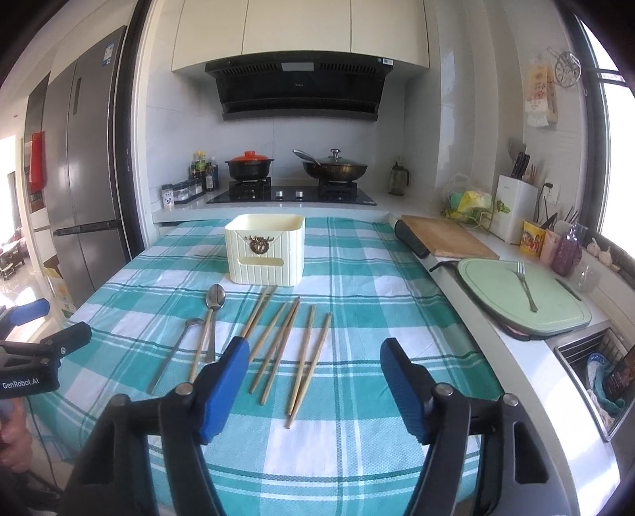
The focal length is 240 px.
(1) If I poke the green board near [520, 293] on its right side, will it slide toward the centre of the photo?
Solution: yes
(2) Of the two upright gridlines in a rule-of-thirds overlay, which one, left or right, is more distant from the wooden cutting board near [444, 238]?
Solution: left
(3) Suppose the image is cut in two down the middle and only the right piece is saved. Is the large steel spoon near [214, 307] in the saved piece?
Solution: no
